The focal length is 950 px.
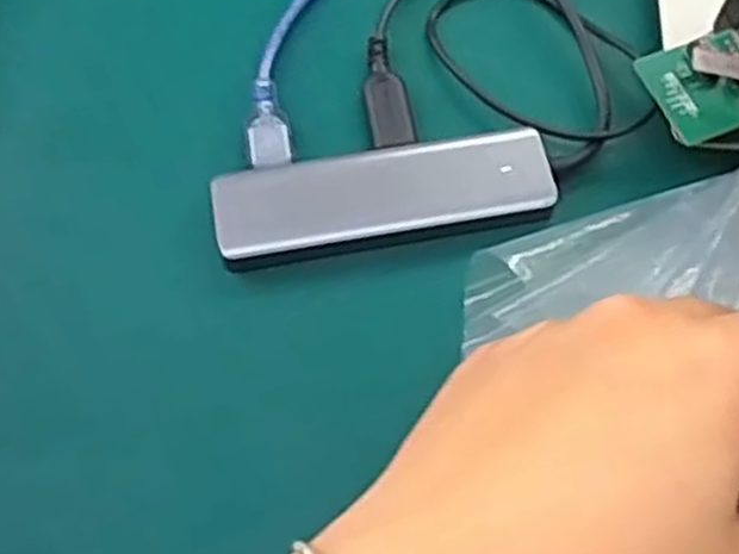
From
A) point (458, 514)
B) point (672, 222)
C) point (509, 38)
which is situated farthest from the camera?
point (509, 38)

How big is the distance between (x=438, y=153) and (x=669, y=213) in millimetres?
74

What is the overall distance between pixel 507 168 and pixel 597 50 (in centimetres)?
6.0

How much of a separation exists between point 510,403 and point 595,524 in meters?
0.034

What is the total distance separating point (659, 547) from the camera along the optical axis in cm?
18.3

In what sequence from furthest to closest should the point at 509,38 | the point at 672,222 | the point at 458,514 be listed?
1. the point at 509,38
2. the point at 672,222
3. the point at 458,514

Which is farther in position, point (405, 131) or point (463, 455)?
point (405, 131)

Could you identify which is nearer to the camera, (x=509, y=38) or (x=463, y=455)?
(x=463, y=455)

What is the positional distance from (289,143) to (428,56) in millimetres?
58

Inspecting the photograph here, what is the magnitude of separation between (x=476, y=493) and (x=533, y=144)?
13.9cm

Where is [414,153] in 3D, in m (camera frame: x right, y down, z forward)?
(0.014, -0.039, 0.296)

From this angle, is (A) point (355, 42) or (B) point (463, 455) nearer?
(B) point (463, 455)

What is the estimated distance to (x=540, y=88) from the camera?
324mm

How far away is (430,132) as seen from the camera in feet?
1.016

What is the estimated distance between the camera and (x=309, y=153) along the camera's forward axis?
11.70 inches

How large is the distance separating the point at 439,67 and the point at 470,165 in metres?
0.043

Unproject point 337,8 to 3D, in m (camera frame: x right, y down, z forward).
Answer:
(-0.011, -0.094, 0.324)

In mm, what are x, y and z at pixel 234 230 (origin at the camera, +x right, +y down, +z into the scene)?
(-40, -14, 283)

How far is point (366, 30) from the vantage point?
31.7cm

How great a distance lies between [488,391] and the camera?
0.220 metres

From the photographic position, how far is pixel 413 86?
0.312 m

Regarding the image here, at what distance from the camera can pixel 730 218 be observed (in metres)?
0.285

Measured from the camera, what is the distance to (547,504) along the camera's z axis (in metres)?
0.182
